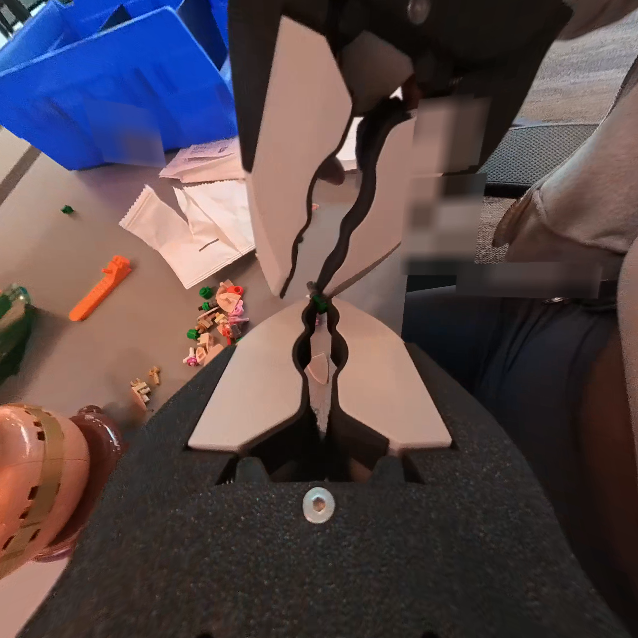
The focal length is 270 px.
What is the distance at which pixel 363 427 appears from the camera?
0.221 ft

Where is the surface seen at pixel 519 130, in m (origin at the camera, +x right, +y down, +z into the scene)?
(0.212, -0.199, 0.285)

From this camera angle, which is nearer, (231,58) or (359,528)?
(359,528)

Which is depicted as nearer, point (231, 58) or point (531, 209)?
point (231, 58)

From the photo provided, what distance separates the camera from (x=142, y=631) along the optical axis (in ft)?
0.122

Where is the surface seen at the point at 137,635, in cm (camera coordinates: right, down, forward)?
(-2.5, 4.3, 3.7)

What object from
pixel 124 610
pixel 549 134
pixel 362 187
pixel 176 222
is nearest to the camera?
pixel 124 610

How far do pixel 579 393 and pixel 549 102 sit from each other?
158.8cm

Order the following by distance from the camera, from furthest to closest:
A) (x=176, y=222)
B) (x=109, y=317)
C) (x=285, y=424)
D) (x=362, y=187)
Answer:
(x=109, y=317), (x=176, y=222), (x=362, y=187), (x=285, y=424)

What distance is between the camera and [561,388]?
19.7 centimetres

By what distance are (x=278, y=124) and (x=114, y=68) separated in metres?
0.284

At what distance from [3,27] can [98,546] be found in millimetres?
3270

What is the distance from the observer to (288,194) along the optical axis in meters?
0.098

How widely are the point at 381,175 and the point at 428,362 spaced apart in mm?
68

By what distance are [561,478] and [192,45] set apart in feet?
1.402

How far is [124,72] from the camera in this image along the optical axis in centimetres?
24.5

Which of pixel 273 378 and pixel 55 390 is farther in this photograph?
pixel 55 390

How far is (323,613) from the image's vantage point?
3.8 centimetres

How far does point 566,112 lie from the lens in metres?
1.104

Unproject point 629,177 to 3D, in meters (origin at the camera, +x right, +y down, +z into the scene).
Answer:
(0.189, -0.086, 0.164)

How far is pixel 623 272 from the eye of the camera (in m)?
0.150

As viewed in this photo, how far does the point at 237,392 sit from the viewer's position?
0.078 metres

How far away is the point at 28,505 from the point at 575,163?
0.375 meters
